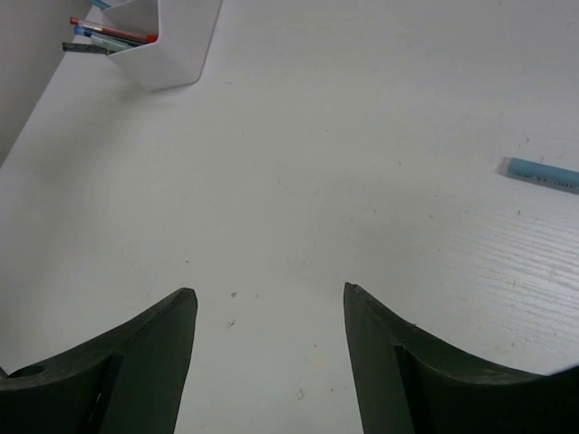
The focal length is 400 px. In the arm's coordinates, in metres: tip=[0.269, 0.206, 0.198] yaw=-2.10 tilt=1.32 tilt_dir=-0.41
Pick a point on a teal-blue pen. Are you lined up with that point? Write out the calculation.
Teal-blue pen: pixel (554, 177)
Spot straight below the gripper: (379, 354)
Offset right in the image ≈ 0.137 m
Offset up in the image ≈ 0.109 m
Image right, in the arm's axes = (cos(yaw), sin(yaw)) = (cos(-2.10), sin(-2.10)) = (-0.505, -0.863)
Image up, in the arm's axes = (-sin(yaw), cos(yaw)) = (0.863, -0.505)
Move = offset right × image right + offset up × image up = 0.137 × (-0.505, -0.863) + 0.109 × (0.863, -0.505) = (0.025, -0.173) m
Target = tip + move = (0.269, 0.206) + (0.025, -0.173) = (0.294, 0.033) m
Distance to move = √(0.025² + (-0.173)²) = 0.175 m
Lined up (within 0.02 m)? 0.175 ≥ 0.02, so no
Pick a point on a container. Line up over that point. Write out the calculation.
Container: pixel (176, 55)
Spot straight below the gripper: (379, 354)
Offset right in the image ≈ -0.180 m
Offset up in the image ≈ 0.333 m
Image right, in the arm's axes = (cos(yaw), sin(yaw)) = (cos(-2.10), sin(-2.10)) = (-0.505, -0.863)
Image up, in the arm's axes = (-sin(yaw), cos(yaw)) = (0.863, -0.505)
Move = offset right × image right + offset up × image up = -0.180 × (-0.505, -0.863) + 0.333 × (0.863, -0.505) = (0.378, -0.013) m
Target = tip + move = (0.269, 0.206) + (0.378, -0.013) = (0.647, 0.193) m
Distance to move = √(0.378² + (-0.013)²) = 0.378 m
Lined up to begin with (within 0.02 m)? 0.378 ≥ 0.02, so no
